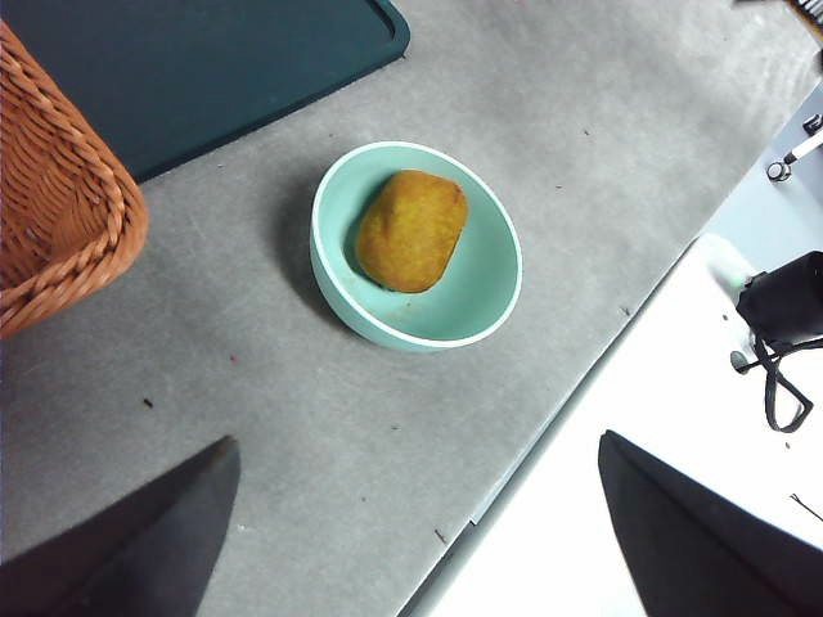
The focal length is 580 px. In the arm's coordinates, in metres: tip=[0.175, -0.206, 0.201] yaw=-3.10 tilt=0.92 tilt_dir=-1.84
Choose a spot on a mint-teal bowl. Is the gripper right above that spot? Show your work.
Mint-teal bowl: at (476, 295)
Going straight down, the gripper lands at: (278, 547)
Gap right in the picture ≈ 0.093 m
Gap up in the picture ≈ 0.137 m
Picture right, in the arm's axes = (cos(yaw), sin(yaw)) = (cos(-3.10), sin(-3.10)) = (-0.999, -0.042)
Picture up, in the arm's axes = (-sin(yaw), cos(yaw)) = (0.042, -0.999)
Move = gap right · picture right + gap up · picture up = 0.093 · (-0.999, -0.042) + 0.137 · (0.042, -0.999) = (-0.087, -0.141) m
Goal = tip + move = (0.175, -0.206) + (-0.087, -0.141) = (0.088, -0.347) m
Length of the move = √((-0.087)² + (-0.141)²) = 0.166 m
Lined up (within 0.02 m)? 0.166 ≥ 0.02, so no
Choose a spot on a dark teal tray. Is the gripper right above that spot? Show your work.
Dark teal tray: at (170, 77)
Going straight down, the gripper lands at: (278, 547)
Gap right in the picture ≈ -0.093 m
Gap up in the picture ≈ 0.245 m
Picture right, in the arm's axes = (cos(yaw), sin(yaw)) = (cos(-3.10), sin(-3.10)) = (-0.999, -0.042)
Picture up, in the arm's axes = (-sin(yaw), cos(yaw)) = (0.042, -0.999)
Move = gap right · picture right + gap up · picture up = -0.093 · (-0.999, -0.042) + 0.245 · (0.042, -0.999) = (0.103, -0.241) m
Goal = tip + move = (0.175, -0.206) + (0.103, -0.241) = (0.278, -0.447) m
Length of the move = √(0.103² + (-0.241)²) = 0.262 m
Lined up (within 0.02 m)? 0.262 ≥ 0.02, so no
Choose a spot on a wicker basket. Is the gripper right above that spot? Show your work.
Wicker basket: at (72, 208)
Going straight down, the gripper lands at: (278, 547)
Gap right in the picture ≈ -0.109 m
Gap up in the picture ≈ 0.124 m
Picture right, in the arm's axes = (cos(yaw), sin(yaw)) = (cos(-3.10), sin(-3.10)) = (-0.999, -0.042)
Picture up, in the arm's axes = (-sin(yaw), cos(yaw)) = (0.042, -0.999)
Move = gap right · picture right + gap up · picture up = -0.109 · (-0.999, -0.042) + 0.124 · (0.042, -0.999) = (0.114, -0.119) m
Goal = tip + move = (0.175, -0.206) + (0.114, -0.119) = (0.289, -0.325) m
Length of the move = √(0.114² + (-0.119)²) = 0.165 m
Lined up (within 0.02 m)? 0.165 ≥ 0.02, so no
